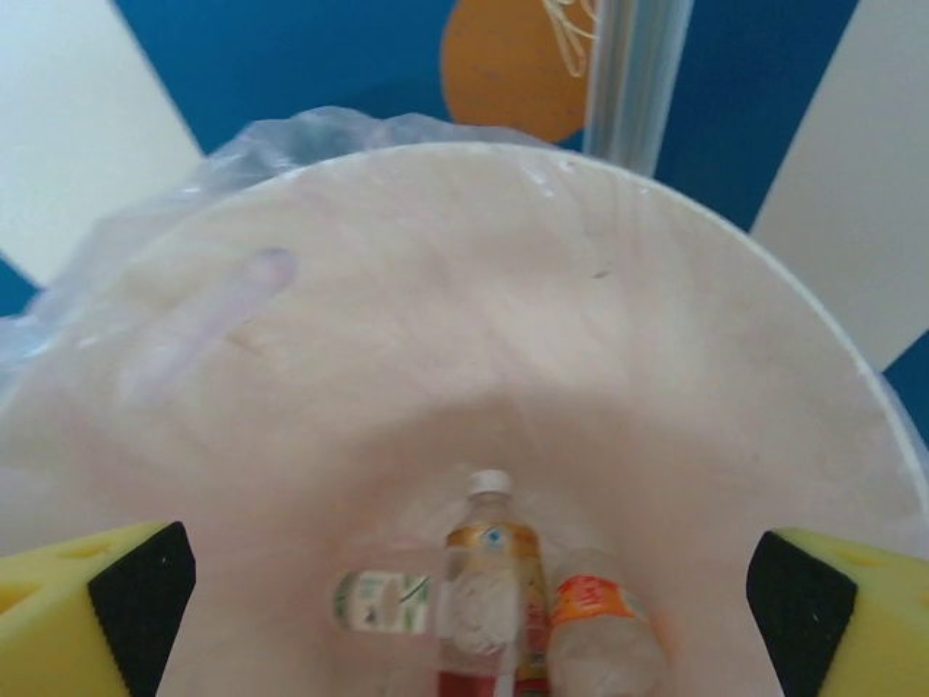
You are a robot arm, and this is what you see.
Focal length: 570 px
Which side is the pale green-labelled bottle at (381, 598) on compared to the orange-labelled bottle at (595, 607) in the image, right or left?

left

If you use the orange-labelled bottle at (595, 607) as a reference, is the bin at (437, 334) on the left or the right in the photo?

left

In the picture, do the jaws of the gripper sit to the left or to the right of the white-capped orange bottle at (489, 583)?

left

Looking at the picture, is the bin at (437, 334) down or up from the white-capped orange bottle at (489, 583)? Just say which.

up

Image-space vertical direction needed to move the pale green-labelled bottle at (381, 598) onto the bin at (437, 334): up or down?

up

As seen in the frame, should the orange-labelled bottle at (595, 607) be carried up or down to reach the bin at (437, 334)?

up

